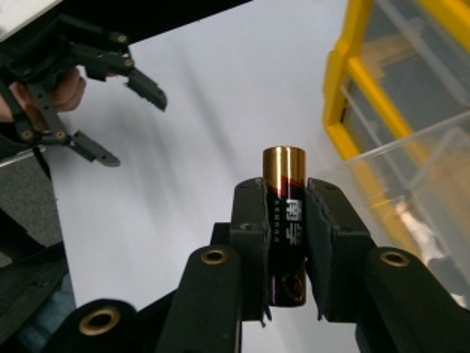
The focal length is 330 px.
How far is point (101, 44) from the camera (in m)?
0.28
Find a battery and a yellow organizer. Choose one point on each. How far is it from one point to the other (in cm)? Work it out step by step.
Battery: pixel (284, 158), depth ~ 10.9 cm
Yellow organizer: pixel (448, 83), depth ~ 17.5 cm
Offset in the image plane ~ 10.5 cm
Depth offset = 17.5 - 10.9 = 6.6 cm
Distance = sqrt(offset in the image plane**2 + depth offset**2) = sqrt(10.5**2 + 6.6**2) = 12.4 cm
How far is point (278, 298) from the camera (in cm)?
9.1
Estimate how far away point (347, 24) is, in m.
0.26
